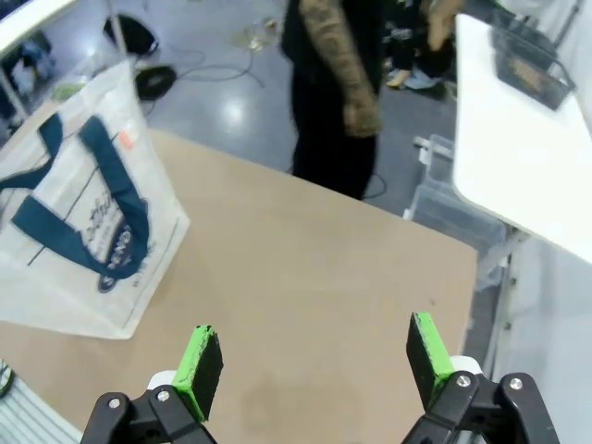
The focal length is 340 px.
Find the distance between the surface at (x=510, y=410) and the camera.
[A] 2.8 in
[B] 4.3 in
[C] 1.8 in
[A]
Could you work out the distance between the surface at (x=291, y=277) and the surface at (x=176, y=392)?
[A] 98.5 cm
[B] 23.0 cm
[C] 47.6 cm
[C]
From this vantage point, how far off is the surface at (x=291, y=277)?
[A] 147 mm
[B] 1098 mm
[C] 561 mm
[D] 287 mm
[C]
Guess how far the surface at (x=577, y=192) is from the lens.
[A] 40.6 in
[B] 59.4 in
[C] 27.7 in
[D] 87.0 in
[C]
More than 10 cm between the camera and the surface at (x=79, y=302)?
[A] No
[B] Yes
[B]
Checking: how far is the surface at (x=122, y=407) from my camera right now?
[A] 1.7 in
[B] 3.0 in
[B]
